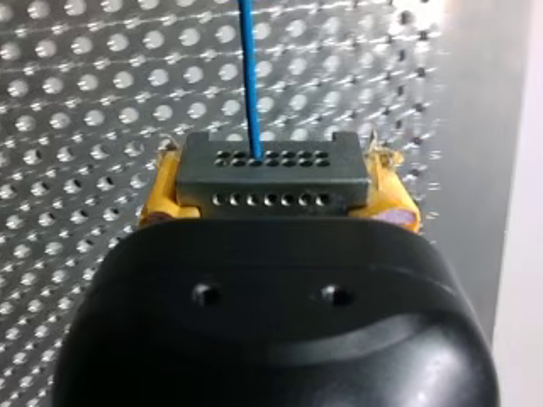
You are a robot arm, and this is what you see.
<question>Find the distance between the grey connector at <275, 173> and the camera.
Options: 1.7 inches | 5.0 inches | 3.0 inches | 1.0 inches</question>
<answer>5.0 inches</answer>
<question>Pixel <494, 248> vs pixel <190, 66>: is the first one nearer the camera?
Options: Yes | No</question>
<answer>No</answer>
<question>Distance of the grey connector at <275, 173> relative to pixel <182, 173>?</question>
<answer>0.9 inches</answer>
